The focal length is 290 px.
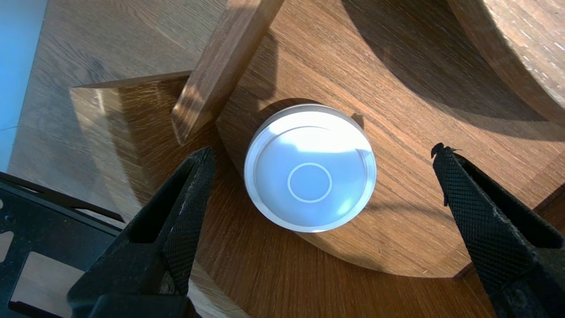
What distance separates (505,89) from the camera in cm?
19.3

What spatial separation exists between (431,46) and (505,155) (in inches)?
3.95

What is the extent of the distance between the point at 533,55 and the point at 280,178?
0.121m

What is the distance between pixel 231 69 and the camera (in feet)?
0.508

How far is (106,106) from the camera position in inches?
4.33

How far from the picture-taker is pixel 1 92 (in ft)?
2.362

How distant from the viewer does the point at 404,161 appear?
0.217 meters

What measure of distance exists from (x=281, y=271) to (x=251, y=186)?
0.221ft

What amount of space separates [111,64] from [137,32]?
0.364 feet

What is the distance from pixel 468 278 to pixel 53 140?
1.029 m

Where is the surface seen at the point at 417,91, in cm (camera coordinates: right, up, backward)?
(9.3, 4.8, -19.7)

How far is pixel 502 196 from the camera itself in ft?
0.272

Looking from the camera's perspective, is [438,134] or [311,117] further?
[438,134]

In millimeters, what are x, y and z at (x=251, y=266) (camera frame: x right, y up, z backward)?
(-20, -65, -174)

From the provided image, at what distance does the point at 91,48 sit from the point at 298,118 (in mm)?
787

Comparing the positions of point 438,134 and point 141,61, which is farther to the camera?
point 141,61

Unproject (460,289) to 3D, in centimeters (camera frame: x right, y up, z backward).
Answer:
(15.0, -11.0, -23.9)

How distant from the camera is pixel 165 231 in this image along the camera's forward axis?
74 millimetres

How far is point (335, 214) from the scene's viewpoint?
0.170m

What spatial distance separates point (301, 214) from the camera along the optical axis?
0.170m

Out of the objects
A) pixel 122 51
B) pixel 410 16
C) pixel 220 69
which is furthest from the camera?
pixel 122 51

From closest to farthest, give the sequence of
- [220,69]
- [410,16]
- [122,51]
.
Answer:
[220,69] < [410,16] < [122,51]

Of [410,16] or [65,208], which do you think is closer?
[410,16]
